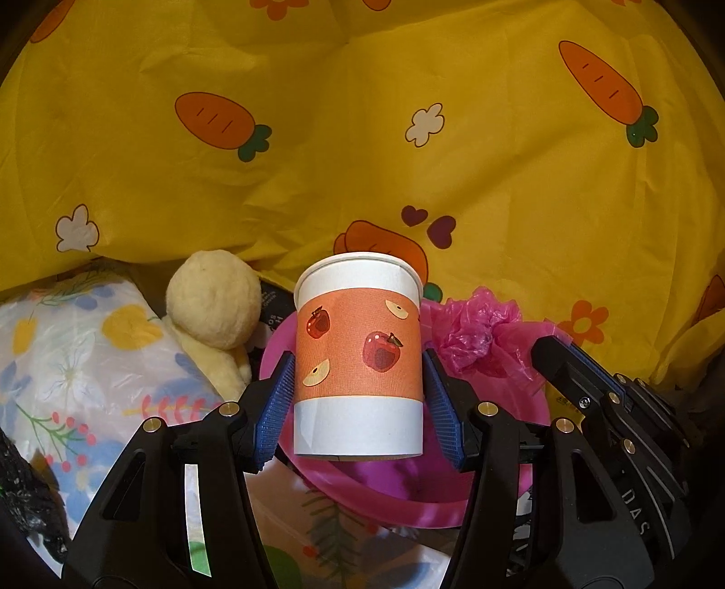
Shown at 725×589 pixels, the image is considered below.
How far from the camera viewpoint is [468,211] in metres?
0.345

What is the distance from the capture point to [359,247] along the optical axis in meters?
0.423

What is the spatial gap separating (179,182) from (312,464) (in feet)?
1.316

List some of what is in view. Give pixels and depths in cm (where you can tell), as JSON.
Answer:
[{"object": "cream plush toy", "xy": [213, 299], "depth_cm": 30.5}, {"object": "paper cup", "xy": [357, 359], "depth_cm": 9.6}, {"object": "floral plastic sheet", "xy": [90, 354]}, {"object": "dark crinkled bag", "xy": [22, 494]}]

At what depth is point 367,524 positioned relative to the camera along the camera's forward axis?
0.147 meters

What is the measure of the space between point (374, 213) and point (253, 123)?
0.782ft

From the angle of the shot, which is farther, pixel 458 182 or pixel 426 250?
pixel 426 250

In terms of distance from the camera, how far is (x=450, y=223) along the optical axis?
365mm

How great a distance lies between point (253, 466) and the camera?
0.198 ft

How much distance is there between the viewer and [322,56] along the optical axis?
32.5 centimetres

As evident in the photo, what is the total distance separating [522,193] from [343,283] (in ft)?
1.004

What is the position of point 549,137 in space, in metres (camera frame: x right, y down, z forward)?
(0.235, -0.187, 0.240)

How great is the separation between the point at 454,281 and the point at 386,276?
308 millimetres

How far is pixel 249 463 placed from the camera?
6.0 centimetres

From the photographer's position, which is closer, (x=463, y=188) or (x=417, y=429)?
(x=417, y=429)

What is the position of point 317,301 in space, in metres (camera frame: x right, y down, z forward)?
(-0.017, 0.005, 0.114)

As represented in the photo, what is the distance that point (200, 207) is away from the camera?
1.214ft

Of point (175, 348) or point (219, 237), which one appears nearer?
point (175, 348)
